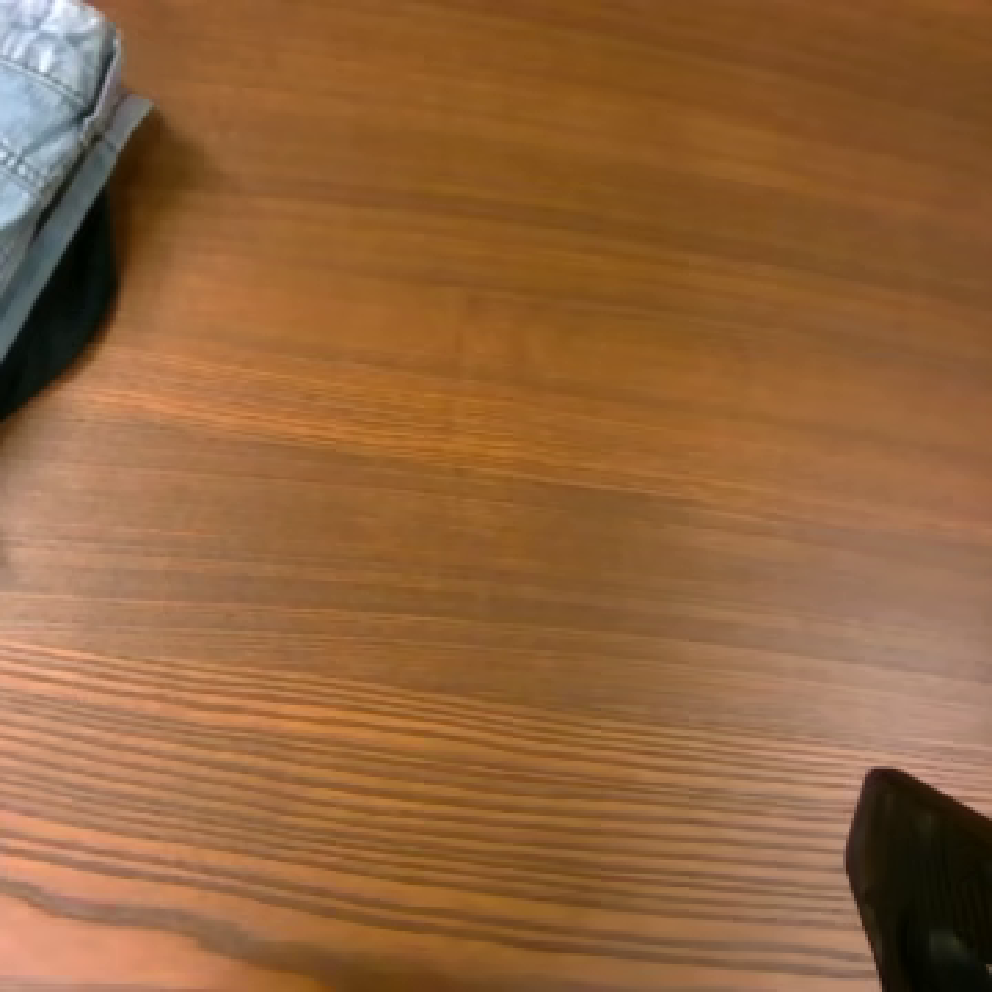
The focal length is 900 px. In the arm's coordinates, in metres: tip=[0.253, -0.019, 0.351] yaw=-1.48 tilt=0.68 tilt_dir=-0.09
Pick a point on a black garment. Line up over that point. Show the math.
Black garment: pixel (67, 318)
Where the gripper would land: (317, 712)
Gap right in the image ≈ -0.134 m
Gap up in the image ≈ 0.195 m
Image right, in the arm's axes = (cos(yaw), sin(yaw)) = (cos(-1.48), sin(-1.48)) = (0.091, -0.996)
Image up, in the arm's axes = (-sin(yaw), cos(yaw)) = (0.996, 0.091)
Move = gap right × image right + gap up × image up = -0.134 × (0.091, -0.996) + 0.195 × (0.996, 0.091) = (0.182, 0.151) m
Goal = tip + move = (0.253, -0.019) + (0.182, 0.151) = (0.435, 0.132) m
Distance to move = √(0.182² + 0.151²) = 0.236 m
Lined up before the move (within 0.02 m)? 0.236 ≥ 0.02, so no
